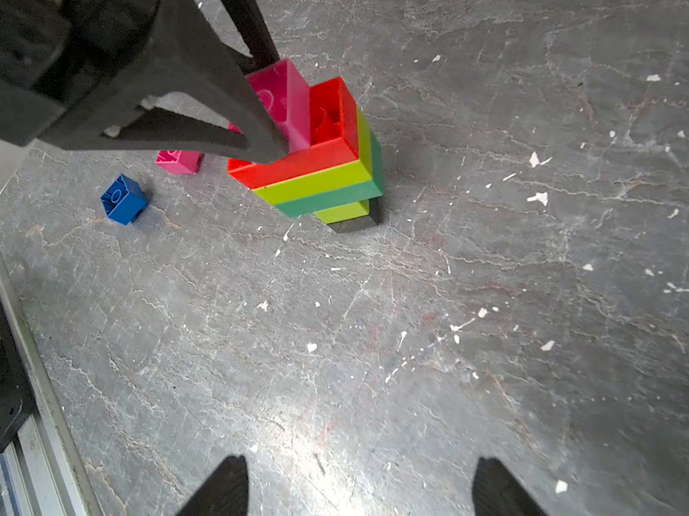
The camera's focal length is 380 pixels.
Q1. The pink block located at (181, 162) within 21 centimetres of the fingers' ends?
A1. No

